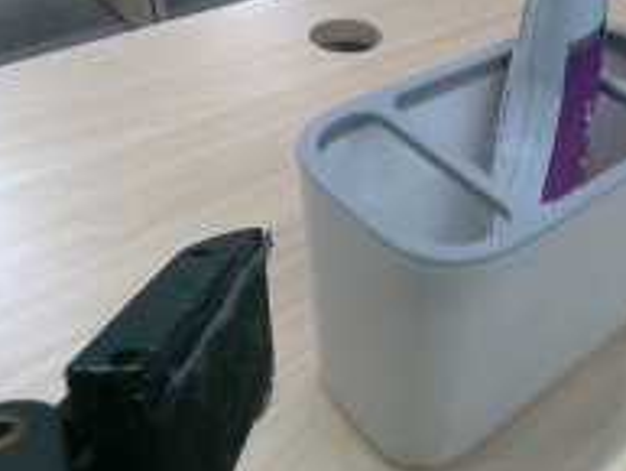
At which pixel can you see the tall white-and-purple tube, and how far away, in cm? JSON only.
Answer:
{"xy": [562, 27], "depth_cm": 21.3}

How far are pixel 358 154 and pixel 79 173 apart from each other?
20.2 centimetres

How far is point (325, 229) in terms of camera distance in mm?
201

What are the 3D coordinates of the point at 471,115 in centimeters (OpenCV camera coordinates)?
(5.8, -4.4, 25.2)

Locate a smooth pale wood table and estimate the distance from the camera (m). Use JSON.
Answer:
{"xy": [4, 222], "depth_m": 0.353}

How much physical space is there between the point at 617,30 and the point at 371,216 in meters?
0.146

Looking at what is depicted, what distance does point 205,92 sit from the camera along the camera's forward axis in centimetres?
43.4

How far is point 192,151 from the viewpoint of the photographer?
391 millimetres

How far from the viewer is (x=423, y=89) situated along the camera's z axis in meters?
0.229

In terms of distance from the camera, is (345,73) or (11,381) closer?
(11,381)

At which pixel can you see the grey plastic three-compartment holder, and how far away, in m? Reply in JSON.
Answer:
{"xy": [475, 303], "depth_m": 0.180}

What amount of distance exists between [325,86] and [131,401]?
385 millimetres

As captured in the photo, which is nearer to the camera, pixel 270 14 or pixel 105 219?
pixel 105 219

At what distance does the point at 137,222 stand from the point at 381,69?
0.190 metres

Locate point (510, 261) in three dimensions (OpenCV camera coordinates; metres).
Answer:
(0.051, 0.007, 0.175)

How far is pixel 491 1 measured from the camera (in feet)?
1.736

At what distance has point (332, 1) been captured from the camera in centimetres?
52.7

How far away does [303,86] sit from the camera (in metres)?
0.438

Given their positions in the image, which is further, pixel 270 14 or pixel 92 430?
pixel 270 14

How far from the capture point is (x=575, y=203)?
0.182m
